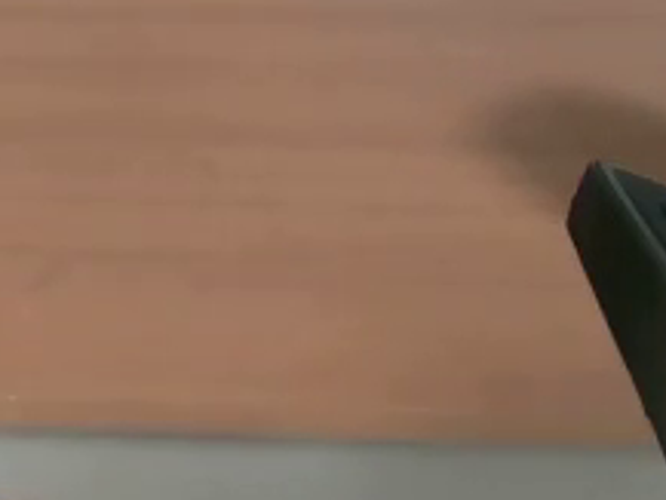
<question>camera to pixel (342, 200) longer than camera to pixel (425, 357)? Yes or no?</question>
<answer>yes</answer>
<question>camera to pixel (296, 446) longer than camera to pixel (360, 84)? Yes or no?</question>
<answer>no</answer>
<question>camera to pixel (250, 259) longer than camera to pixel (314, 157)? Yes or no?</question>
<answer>no</answer>
